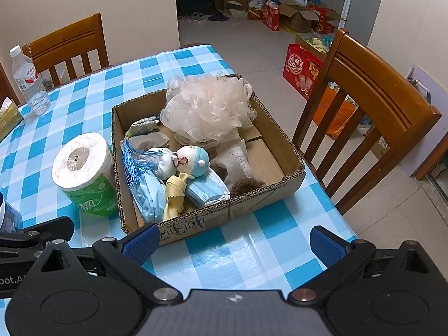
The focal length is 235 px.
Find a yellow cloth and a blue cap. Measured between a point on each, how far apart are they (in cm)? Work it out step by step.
Yellow cloth: pixel (175, 197), depth: about 30.2 cm
Blue cap: pixel (192, 159), depth: about 31.0 cm
Gap across the image: about 5.5 cm
Depth gap = 31.0 - 30.2 = 0.8 cm
Distance = sqrt(gap across the image^2 + depth gap^2) = sqrt(5.5^2 + 0.8^2) = 5.6 cm
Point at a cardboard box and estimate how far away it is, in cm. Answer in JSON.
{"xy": [275, 151], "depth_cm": 38.1}
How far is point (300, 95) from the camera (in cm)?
174.5
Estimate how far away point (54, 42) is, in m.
0.64
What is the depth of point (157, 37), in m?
1.81
